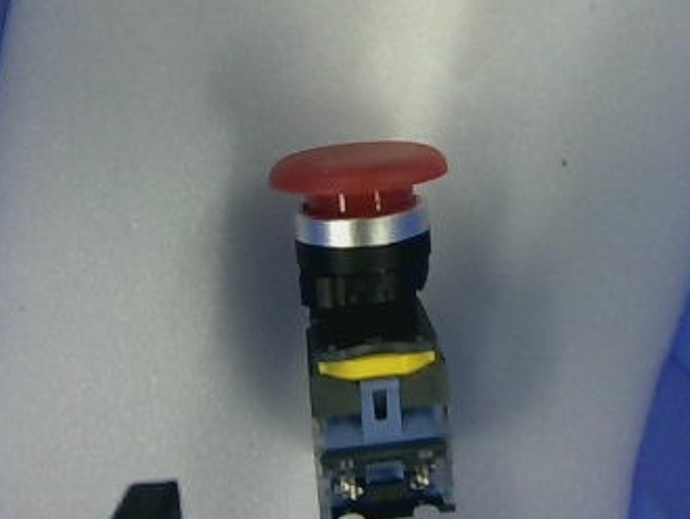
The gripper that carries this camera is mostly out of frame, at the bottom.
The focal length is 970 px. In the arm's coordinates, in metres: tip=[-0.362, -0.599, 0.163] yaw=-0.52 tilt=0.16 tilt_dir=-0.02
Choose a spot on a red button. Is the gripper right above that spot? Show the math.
Red button: pixel (346, 178)
Going straight down, the gripper lands at: (424, 409)
Gap right in the image ≈ -0.015 m
Gap up in the image ≈ 0.050 m
Image right, in the arm's axes = (cos(yaw), sin(yaw)) = (cos(-0.52), sin(-0.52)) = (0.868, -0.497)
Image up, in the arm's axes = (-sin(yaw), cos(yaw)) = (0.497, 0.868)
Move = gap right * image right + gap up * image up = -0.015 * (0.868, -0.497) + 0.050 * (0.497, 0.868) = (0.012, 0.051) m
Target = tip + move = (-0.362, -0.599) + (0.012, 0.051) = (-0.350, -0.548) m
Length of the move = sqrt(0.012^2 + 0.051^2) = 0.052 m
Lined up (within 0.02 m)? 0.052 >= 0.02, so no
